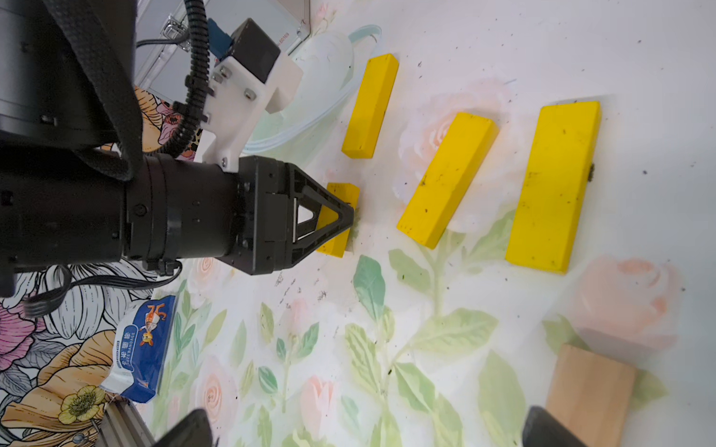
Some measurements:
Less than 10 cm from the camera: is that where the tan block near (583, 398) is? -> no
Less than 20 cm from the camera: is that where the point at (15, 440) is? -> no
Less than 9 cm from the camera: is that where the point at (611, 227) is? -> no
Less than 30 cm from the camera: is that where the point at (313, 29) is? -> no
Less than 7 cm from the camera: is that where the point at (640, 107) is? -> no
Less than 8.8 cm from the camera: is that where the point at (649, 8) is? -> no
